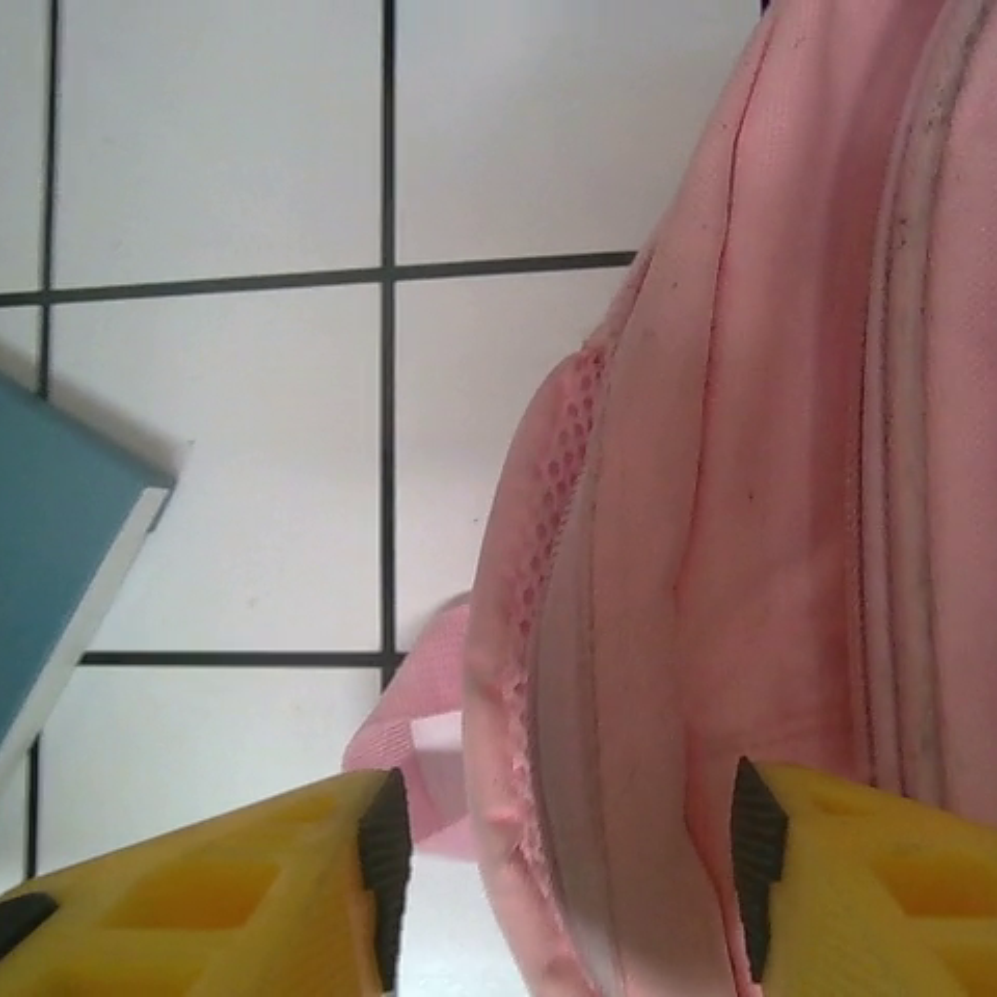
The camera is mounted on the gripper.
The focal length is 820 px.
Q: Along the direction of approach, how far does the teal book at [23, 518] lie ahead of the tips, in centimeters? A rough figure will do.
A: 12
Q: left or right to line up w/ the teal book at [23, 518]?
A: left
